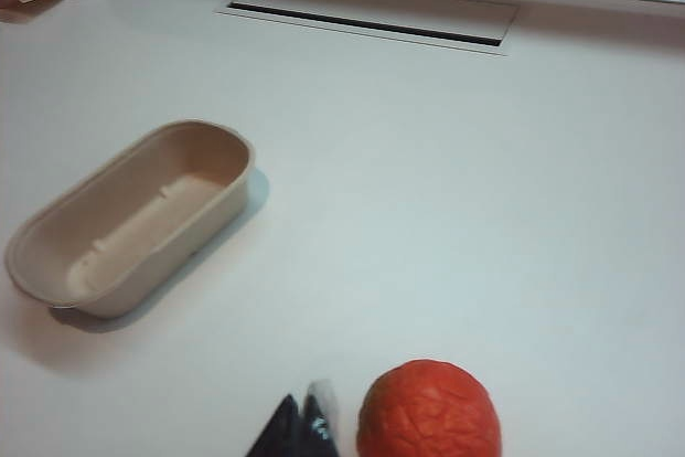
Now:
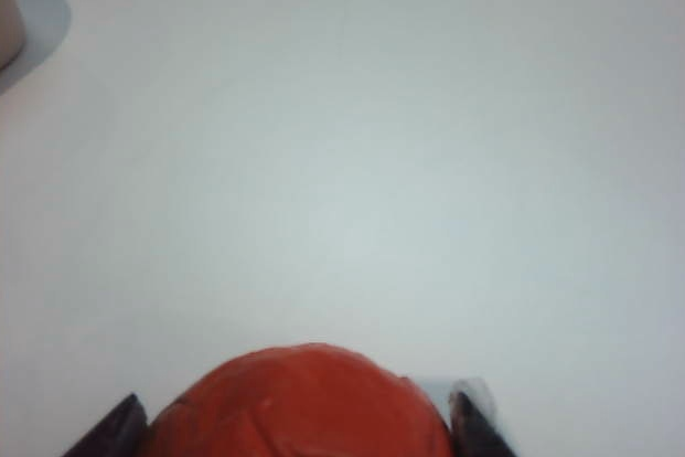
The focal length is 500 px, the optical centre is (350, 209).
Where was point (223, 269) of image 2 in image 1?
[363, 330]
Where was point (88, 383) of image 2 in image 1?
[302, 382]
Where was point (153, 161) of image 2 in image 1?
[323, 271]
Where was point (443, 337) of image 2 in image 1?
[477, 371]
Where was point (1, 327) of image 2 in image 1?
[256, 353]
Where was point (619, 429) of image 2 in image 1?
[563, 421]
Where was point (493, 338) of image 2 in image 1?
[503, 373]
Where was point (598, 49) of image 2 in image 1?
[574, 216]
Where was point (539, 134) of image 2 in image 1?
[535, 266]
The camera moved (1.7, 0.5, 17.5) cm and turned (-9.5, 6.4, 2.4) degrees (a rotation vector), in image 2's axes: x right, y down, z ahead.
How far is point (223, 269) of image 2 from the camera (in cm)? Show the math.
Same point in image 1: (363, 330)
Lens distortion: small
Without the rotation = (363, 330) rotated by (9.5, -6.4, -2.4) degrees = (311, 246)
Parallax in x = 311 - 223 = 88 px
Pixels from centre = 311 - 350 = -39 px
Depth = (focal length * move right - pixels from centre * move ahead) / parallax = (500 * 1.7 - (-39) * 17.5) / 88 = (850 - (-682.5)) / 88 = 1532.5 / 88 = 17.4 cm
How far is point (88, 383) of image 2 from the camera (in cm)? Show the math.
Same point in image 1: (302, 382)
Lens distortion: small
Without the rotation = (302, 382) rotated by (9.5, -6.4, -2.4) degrees = (253, 298)
Parallax in x = 253 - 88 = 165 px
Pixels from centre = 253 - 350 = -97 px
Depth = (focal length * move right - pixels from centre * move ahead) / parallax = (500 * 1.7 - (-97) * 17.5) / 165 = (850 - (-1697.5)) / 165 = 2547.5 / 165 = 15.4 cm
